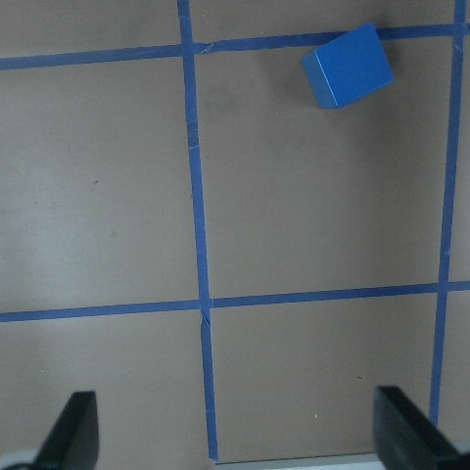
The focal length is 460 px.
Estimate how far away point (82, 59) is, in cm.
39.8
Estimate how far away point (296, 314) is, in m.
0.46
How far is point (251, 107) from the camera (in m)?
0.41
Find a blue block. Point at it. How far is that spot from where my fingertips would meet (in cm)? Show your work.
Where the fingertips would meet: at (232, 399), depth ≈ 16.0 cm
Blue block: at (350, 68), depth ≈ 35.2 cm
Ahead = object depth - fingertip depth = 35.2 - 16.0 = 19.2 cm
Right of the fingertips ≈ 10.5 cm
Down from the fingertips ≈ -18.7 cm
Straight-line distance = √(ahead² + right² + down²) = √(19.2² + 10.5² + (-18.7)²) = 28.8 cm
